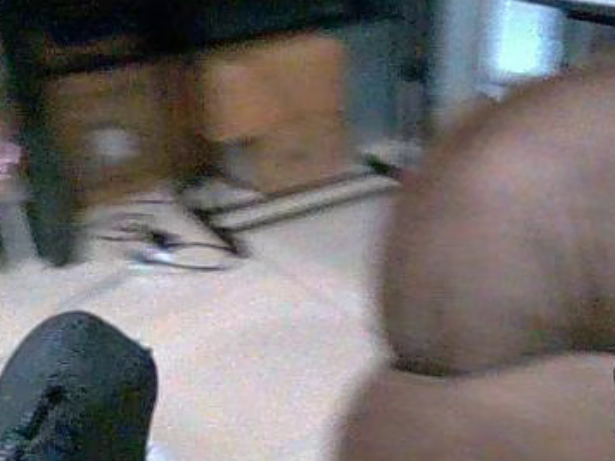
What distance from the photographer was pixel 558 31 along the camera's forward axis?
1.168 meters

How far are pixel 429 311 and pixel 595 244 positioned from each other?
213mm

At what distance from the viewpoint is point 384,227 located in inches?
30.95

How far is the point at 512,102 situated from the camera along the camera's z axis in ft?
2.701

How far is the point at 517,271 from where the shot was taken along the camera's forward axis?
79.3cm

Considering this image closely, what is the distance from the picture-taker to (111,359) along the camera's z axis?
0.283 feet

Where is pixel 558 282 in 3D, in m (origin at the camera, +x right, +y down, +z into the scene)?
(0.295, 0.061, 0.807)

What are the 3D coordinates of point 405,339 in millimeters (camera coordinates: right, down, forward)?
(112, 125, 788)

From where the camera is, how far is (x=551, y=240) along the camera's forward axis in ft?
2.613

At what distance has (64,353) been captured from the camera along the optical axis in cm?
8.2

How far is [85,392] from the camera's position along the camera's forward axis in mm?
76

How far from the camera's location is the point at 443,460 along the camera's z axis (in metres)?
0.665

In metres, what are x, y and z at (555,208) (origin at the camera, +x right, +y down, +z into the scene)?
(0.283, -0.025, 0.793)
